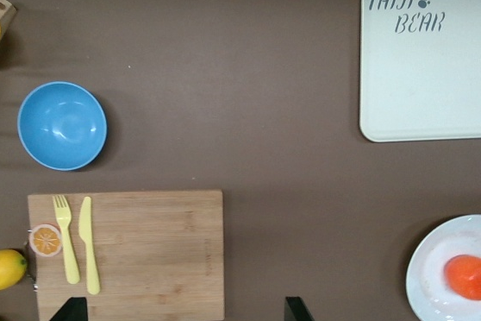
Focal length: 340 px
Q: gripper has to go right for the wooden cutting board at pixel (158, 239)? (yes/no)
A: no
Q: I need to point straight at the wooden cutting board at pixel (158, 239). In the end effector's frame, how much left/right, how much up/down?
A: In the end effector's frame, pointing the fingers straight at the wooden cutting board at pixel (158, 239) calls for a shift of 7.6 cm left and 7.9 cm down.
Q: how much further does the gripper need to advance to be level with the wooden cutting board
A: The forward distance from the fingertips along the approach axis to the wooden cutting board is 40.4 cm.
